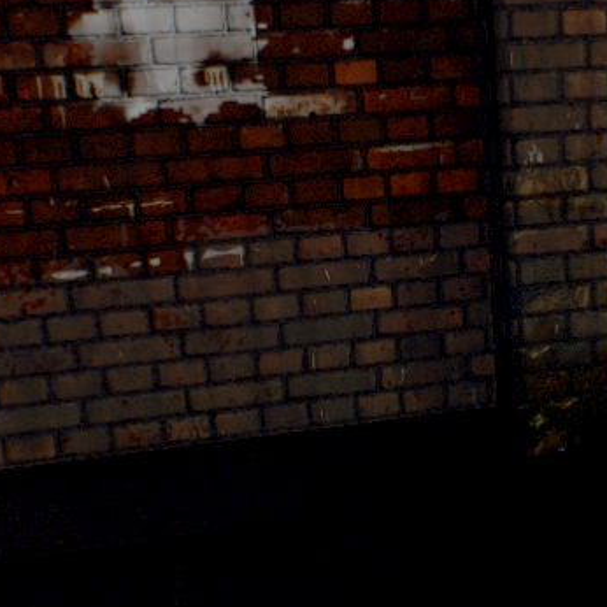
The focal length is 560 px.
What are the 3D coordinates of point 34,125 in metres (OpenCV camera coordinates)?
(-0.80, -0.54, 1.72)

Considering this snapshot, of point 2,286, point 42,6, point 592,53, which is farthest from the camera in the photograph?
point 2,286

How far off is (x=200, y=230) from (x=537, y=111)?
3.61 feet

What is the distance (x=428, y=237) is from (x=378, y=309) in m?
0.29

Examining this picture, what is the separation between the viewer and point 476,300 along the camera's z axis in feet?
6.16

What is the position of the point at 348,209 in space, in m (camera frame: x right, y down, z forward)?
(0.15, -0.31, 1.79)

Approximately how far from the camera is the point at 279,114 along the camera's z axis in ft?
5.63

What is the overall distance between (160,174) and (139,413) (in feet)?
2.51

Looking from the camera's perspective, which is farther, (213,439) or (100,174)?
(213,439)

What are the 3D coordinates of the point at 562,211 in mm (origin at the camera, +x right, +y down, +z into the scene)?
(792, -280, 1616)

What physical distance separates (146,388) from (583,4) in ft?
5.88

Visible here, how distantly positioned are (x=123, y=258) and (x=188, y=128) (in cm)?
45

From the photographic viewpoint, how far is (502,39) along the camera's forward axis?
1477mm

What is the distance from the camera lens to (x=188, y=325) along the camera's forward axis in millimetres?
1881

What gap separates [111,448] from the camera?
1977 millimetres

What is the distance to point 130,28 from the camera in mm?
1650

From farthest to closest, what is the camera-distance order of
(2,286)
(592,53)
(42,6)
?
1. (2,286)
2. (42,6)
3. (592,53)

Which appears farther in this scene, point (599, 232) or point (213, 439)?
point (213, 439)

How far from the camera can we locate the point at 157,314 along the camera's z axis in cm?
187

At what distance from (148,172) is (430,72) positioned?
0.94 metres

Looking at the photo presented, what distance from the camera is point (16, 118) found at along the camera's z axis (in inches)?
67.5

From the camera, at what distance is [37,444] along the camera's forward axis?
6.46 feet
